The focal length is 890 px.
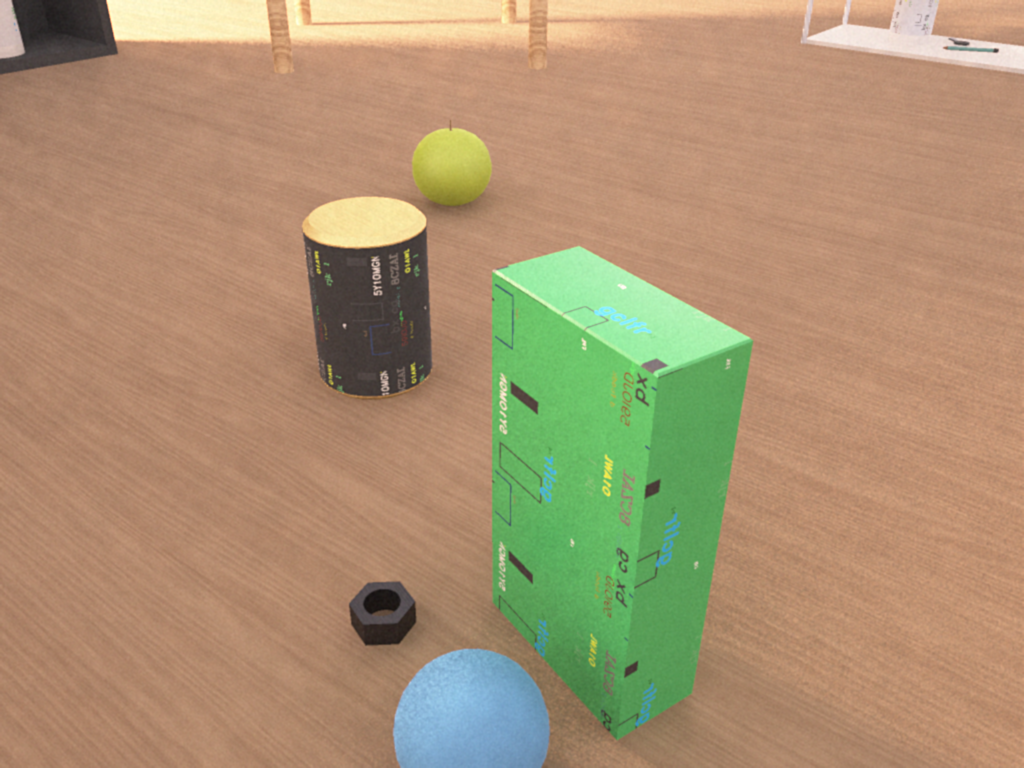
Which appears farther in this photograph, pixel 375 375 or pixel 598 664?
pixel 375 375

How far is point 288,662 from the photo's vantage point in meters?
0.388

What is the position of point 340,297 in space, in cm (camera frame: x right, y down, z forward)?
(-10.1, -5.1, 52.7)

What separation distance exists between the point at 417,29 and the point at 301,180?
82.5cm

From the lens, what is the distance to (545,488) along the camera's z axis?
13.54 inches

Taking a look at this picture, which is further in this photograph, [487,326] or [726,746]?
[487,326]

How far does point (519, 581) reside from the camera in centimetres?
38.7

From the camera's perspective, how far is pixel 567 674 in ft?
1.230

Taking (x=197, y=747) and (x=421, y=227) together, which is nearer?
(x=197, y=747)

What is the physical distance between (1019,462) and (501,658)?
0.358 metres

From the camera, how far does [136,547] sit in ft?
1.473

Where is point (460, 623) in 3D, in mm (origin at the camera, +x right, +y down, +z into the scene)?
(-24, 109, 408)

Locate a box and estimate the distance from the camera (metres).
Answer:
[609,475], 0.304 metres

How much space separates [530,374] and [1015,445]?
14.14 inches

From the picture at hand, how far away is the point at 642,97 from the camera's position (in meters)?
1.221

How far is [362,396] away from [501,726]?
295mm

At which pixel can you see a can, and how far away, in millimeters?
[369,296], 525 millimeters

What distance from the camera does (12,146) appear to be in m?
1.006

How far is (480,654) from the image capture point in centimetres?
32.5
